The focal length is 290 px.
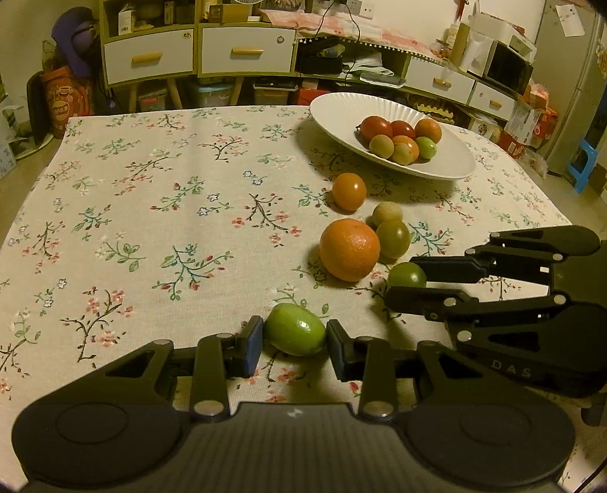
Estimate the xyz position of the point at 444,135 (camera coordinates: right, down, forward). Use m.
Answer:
(0.193, -0.153, 0.340)

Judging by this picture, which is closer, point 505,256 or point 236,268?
point 505,256

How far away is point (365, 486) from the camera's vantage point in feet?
0.118

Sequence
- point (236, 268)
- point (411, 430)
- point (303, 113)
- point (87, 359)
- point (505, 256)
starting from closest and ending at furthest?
point (411, 430) < point (87, 359) < point (505, 256) < point (236, 268) < point (303, 113)

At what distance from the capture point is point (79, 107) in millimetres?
843

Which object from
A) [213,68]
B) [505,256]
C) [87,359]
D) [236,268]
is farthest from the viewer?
[213,68]

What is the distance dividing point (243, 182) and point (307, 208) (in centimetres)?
6.3

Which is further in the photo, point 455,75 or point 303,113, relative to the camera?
point 455,75

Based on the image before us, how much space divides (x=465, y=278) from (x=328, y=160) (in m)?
0.191

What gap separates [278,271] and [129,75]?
44.37 inches

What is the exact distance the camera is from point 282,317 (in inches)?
5.56

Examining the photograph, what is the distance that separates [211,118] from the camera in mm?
326

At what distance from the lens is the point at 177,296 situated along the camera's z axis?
0.543ft

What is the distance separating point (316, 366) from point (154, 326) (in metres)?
0.098

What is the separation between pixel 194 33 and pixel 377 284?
43.40 inches

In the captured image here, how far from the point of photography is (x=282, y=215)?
0.230 metres

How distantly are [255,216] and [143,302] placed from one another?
109 mm

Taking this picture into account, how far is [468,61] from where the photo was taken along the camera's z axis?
1110 millimetres

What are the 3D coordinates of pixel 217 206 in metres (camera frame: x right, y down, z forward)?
(-0.068, -0.032, 0.223)

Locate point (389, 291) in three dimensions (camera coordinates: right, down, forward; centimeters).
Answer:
(5.2, 2.7, 16.9)

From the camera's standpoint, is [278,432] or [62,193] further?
[62,193]

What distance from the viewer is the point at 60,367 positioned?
0.115 meters

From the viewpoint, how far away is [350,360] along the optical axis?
100 mm
